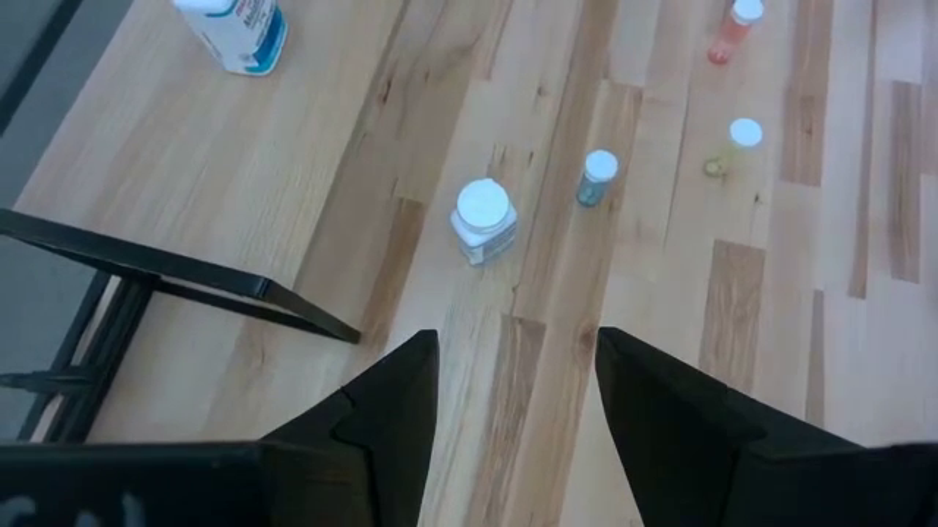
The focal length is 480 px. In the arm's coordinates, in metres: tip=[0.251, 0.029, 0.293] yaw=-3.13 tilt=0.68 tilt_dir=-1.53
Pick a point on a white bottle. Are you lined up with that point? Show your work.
White bottle: at (484, 220)
Spot straight below the gripper: (494, 411)
Offset right in the picture ≈ -0.007 m
Offset up in the picture ≈ 0.134 m
Picture right, in the arm's axes = (cos(yaw), sin(yaw)) = (cos(-3.13), sin(-3.13)) = (-1.000, -0.012)
Picture up, in the arm's axes = (-sin(yaw), cos(yaw)) = (0.012, -1.000)
Move = offset right · picture right + offset up · picture up = -0.007 · (-1.000, -0.012) + 0.134 · (0.012, -1.000) = (0.009, -0.134) m
Goal = tip + move = (0.251, 0.029) + (0.009, -0.134) = (0.260, -0.105) m
Distance to move = √(0.009² + (-0.134)²) = 0.134 m
Lined up (within 0.02 m)? 0.134 ≥ 0.02, so no
